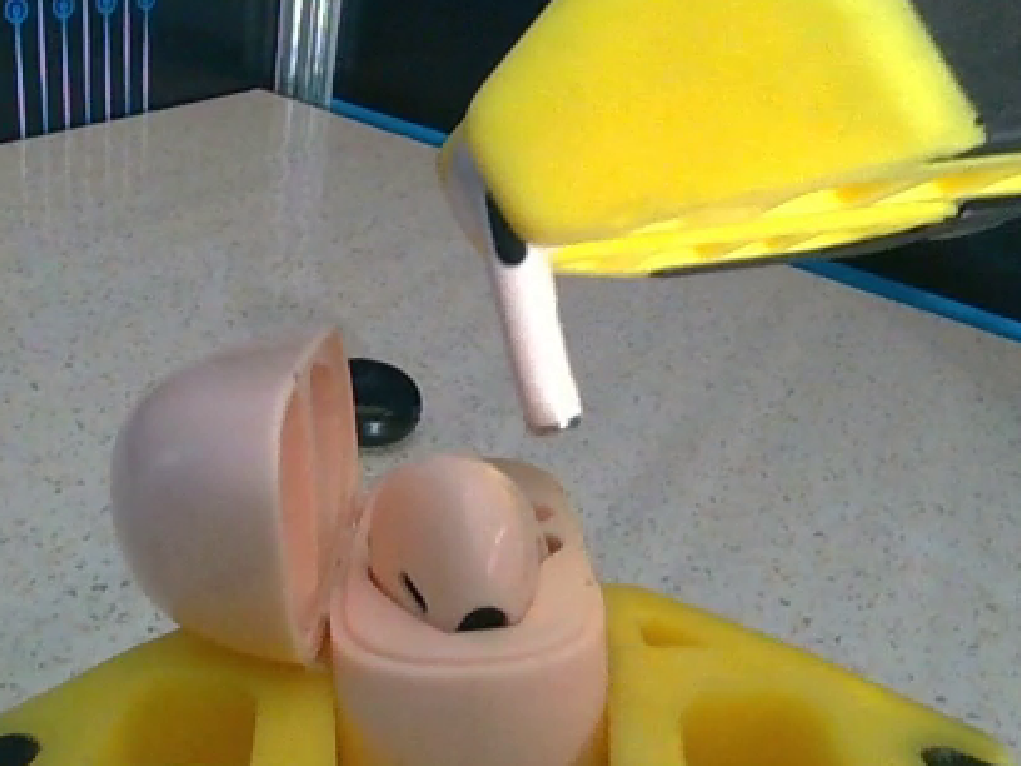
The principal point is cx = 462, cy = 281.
**Report the vector from the camera to the seated earbud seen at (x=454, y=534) as three numbers in mm, with axes x right, y down, z forward.**
[-1, 18, 68]

